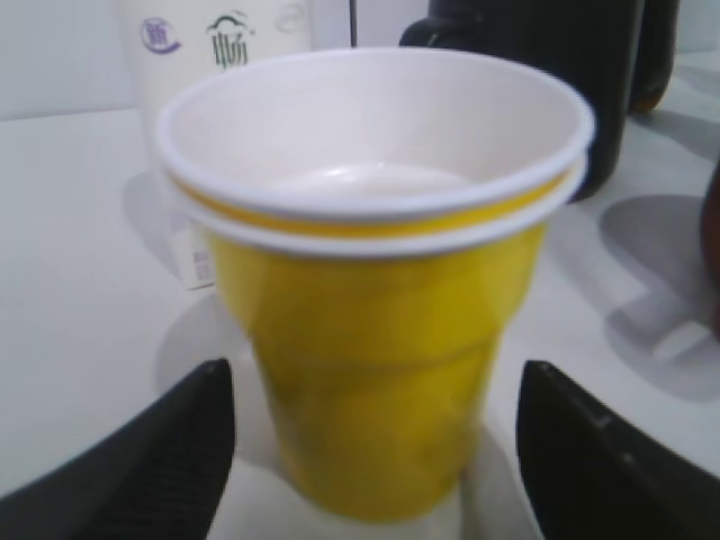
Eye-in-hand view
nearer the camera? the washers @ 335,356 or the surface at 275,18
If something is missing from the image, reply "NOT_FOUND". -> NOT_FOUND
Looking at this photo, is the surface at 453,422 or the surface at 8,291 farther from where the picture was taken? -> The surface at 8,291.
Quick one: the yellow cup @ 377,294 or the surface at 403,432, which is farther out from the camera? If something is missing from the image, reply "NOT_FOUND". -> The surface at 403,432.
